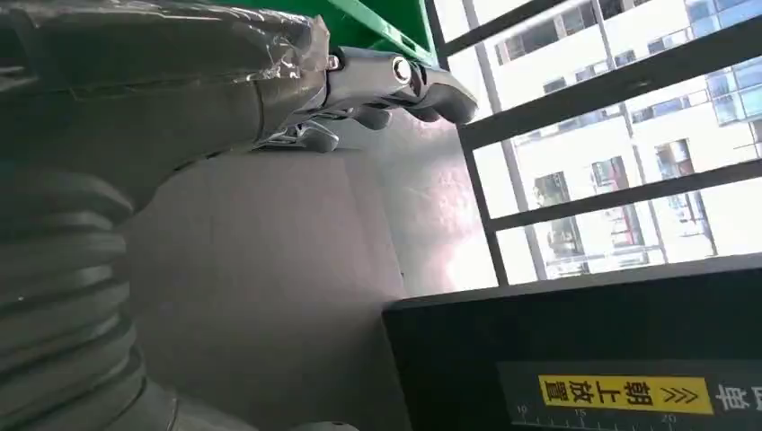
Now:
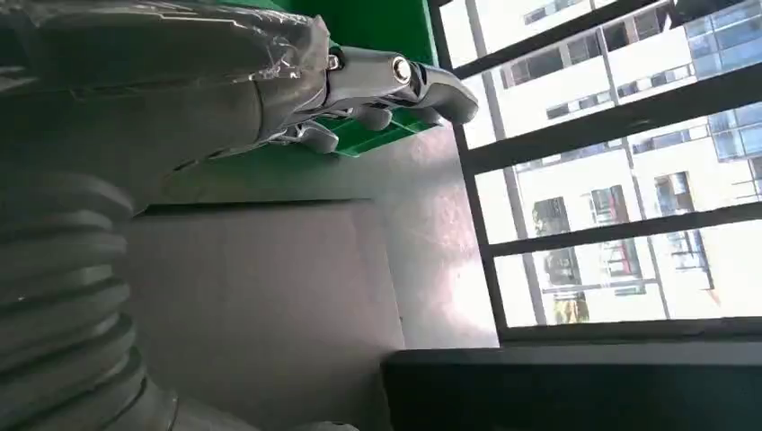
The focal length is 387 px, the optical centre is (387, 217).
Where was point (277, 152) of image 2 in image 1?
hidden
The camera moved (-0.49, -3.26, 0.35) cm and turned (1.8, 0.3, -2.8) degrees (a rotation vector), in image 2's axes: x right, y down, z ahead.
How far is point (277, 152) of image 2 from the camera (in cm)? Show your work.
Match in image 1: hidden, so can't triangulate
Estimated depth ≈ 28.7 cm
